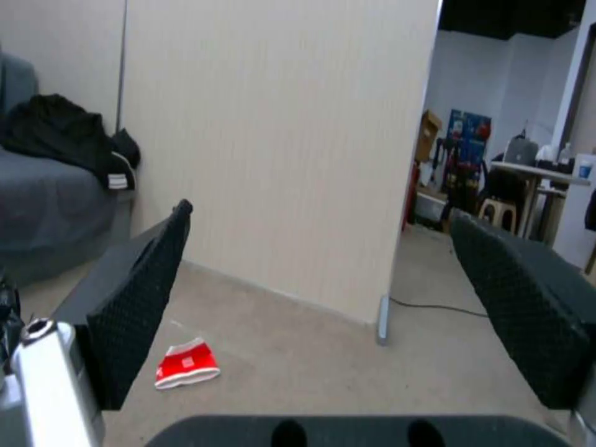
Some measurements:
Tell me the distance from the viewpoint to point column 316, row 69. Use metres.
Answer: 1.21 m
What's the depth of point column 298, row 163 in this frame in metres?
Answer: 1.26 m
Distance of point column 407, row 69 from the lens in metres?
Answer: 1.15 m
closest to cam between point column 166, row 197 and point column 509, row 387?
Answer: point column 509, row 387
